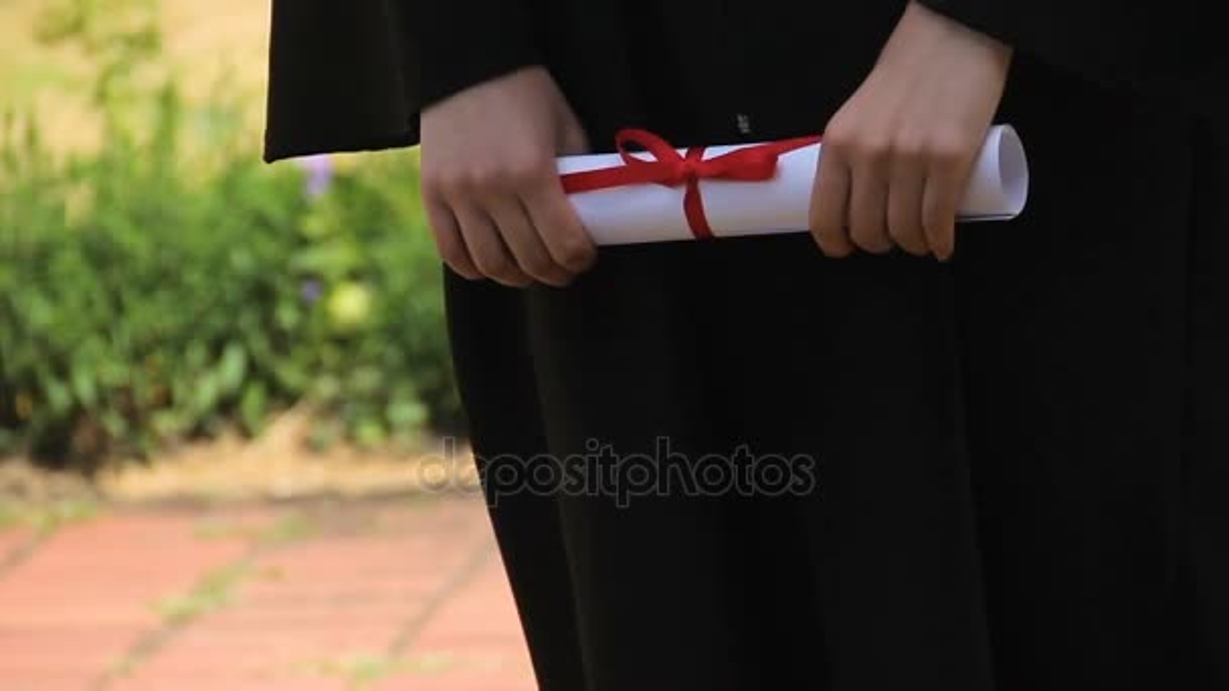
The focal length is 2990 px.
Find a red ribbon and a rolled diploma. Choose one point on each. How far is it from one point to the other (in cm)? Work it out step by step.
Red ribbon: at (684, 170), depth ≈ 142.7 cm
Rolled diploma: at (777, 194), depth ≈ 140.2 cm
Difference across the image ≈ 4.5 cm
Depth difference = 142.7 − 140.2 = 2.5 cm
Straight-line distance = √(difference across the image² + depth difference²) = √(4.5² + 2.5²) = 5.1 cm
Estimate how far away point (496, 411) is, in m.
1.629
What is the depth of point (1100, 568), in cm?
147.2
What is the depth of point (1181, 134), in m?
1.419
